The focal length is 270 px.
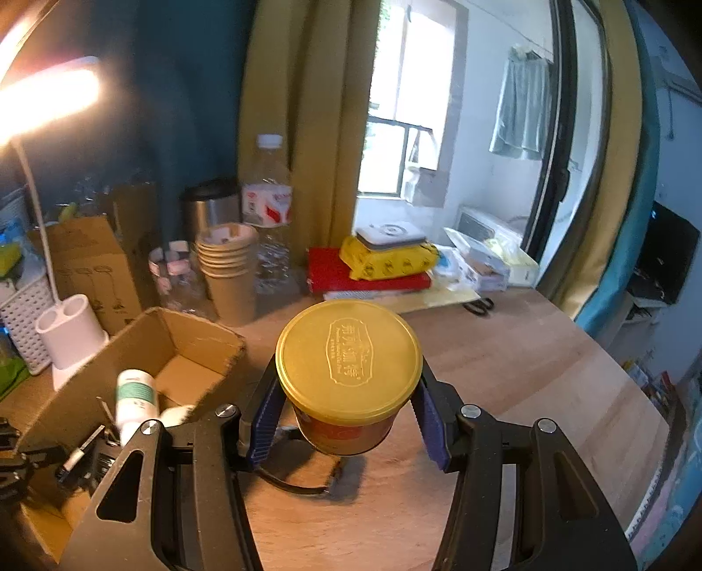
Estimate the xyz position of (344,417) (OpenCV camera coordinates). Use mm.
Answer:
(-1, 42, 81)

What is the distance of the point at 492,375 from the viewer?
0.926 ft

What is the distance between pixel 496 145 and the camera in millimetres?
1413

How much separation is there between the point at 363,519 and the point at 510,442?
15.9cm

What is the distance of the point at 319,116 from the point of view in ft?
1.052

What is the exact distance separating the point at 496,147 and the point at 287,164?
169.3 centimetres

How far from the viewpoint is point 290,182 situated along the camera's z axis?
362 mm

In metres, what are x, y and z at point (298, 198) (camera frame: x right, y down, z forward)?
(-0.074, -0.134, 0.388)

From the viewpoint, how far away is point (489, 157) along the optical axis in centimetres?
196.2

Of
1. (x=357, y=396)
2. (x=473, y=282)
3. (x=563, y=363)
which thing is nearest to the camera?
(x=357, y=396)

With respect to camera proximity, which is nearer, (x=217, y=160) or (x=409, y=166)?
(x=217, y=160)

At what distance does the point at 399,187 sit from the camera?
7.234 ft

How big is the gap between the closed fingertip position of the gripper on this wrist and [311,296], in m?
0.278

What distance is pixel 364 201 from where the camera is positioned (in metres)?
2.177

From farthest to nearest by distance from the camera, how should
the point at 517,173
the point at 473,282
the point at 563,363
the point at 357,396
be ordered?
the point at 517,173
the point at 473,282
the point at 563,363
the point at 357,396

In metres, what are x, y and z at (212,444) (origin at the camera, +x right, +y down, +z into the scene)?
(-0.038, 0.044, 0.060)

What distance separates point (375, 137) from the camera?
6.465 ft

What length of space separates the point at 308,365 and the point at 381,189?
7.647ft

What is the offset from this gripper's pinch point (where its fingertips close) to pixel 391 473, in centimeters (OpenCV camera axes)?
(3.6, 11.9, 5.7)

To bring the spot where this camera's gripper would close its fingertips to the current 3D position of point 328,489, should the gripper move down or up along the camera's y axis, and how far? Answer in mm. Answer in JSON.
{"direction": "down", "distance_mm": 108}

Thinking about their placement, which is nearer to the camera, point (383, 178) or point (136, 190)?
point (136, 190)

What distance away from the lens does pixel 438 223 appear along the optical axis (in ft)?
7.459

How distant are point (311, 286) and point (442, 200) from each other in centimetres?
213.5

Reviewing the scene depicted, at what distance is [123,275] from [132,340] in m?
0.087

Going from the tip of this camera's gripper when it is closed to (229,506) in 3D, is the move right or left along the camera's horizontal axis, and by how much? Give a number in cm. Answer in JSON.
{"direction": "left", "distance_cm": 2.7}

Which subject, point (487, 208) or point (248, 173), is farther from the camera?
point (487, 208)

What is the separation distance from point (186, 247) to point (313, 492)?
0.304 metres
